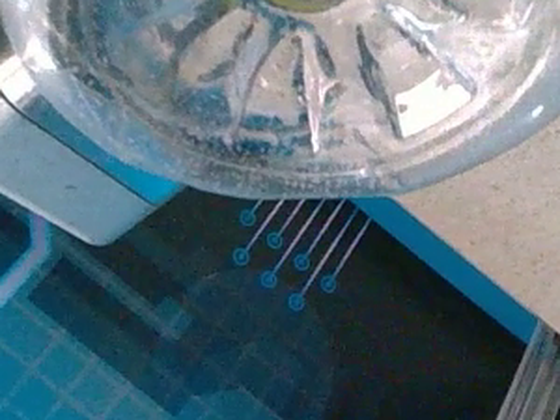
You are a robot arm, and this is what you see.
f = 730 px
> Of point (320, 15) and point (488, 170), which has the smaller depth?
point (320, 15)
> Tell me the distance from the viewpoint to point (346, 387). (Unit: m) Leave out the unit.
0.747
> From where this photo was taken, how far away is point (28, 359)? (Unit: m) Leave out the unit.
0.637
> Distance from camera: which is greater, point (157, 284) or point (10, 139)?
point (157, 284)
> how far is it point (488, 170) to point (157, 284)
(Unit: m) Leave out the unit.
0.325
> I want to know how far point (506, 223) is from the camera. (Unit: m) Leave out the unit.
0.697
